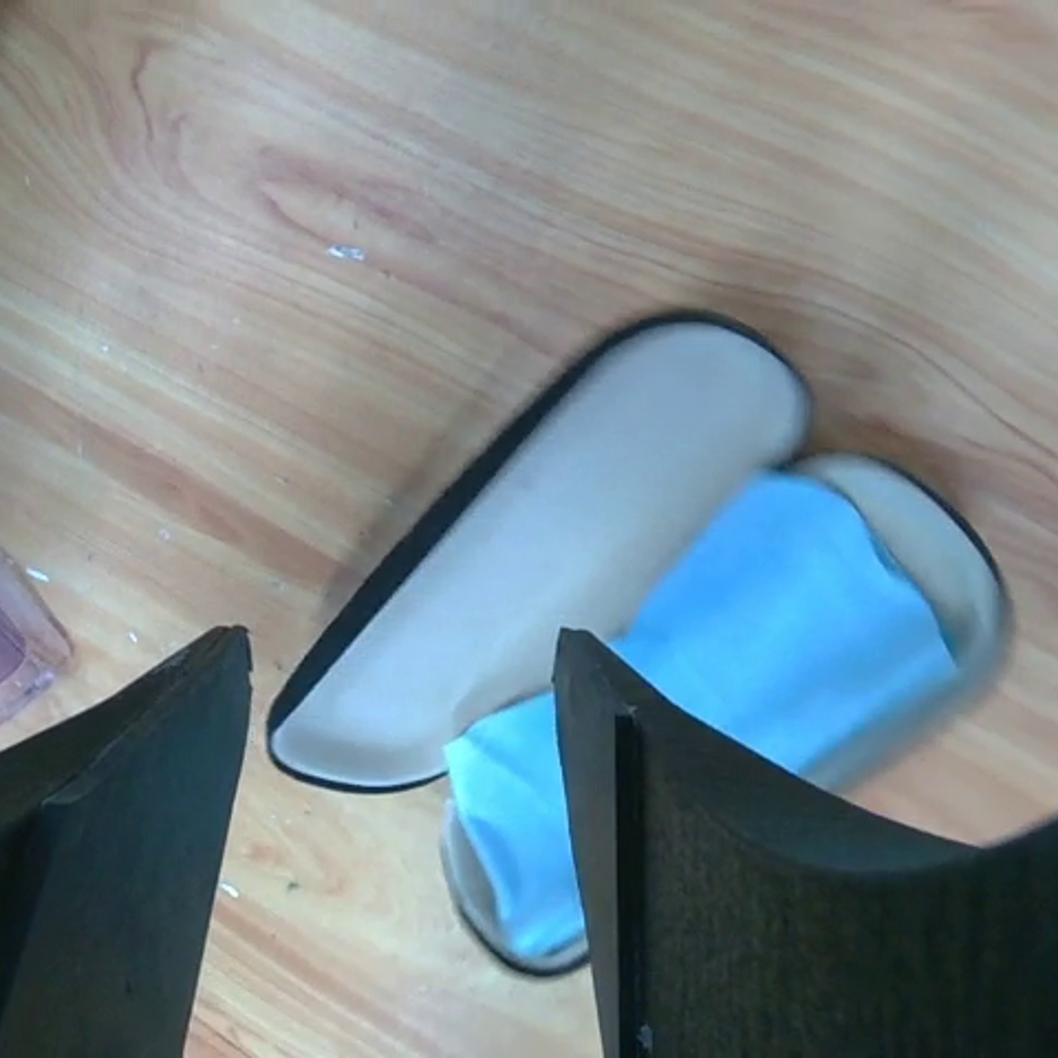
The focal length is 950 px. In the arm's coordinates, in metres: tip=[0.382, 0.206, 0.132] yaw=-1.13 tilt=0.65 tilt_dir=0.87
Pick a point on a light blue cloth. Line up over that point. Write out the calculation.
Light blue cloth: pixel (785, 640)
Spot straight below the gripper: (527, 501)
Gap right in the image ≈ 0.064 m
Gap up in the image ≈ -0.024 m
Image right, in the arm's axes = (cos(yaw), sin(yaw)) = (cos(-1.13), sin(-1.13)) = (0.427, -0.904)
Image up, in the arm's axes = (-sin(yaw), cos(yaw)) = (0.904, 0.427)
Move = gap right × image right + gap up × image up = 0.064 × (0.427, -0.904) + (-0.024) × (0.904, 0.427) = (0.006, -0.068) m
New position = tip + move = (0.382, 0.206) + (0.006, -0.068) = (0.388, 0.138) m
Distance to move = √(0.006² + (-0.068)²) = 0.068 m
Lined up before the move (within 0.02 m)? 0.068 ≥ 0.02, so no
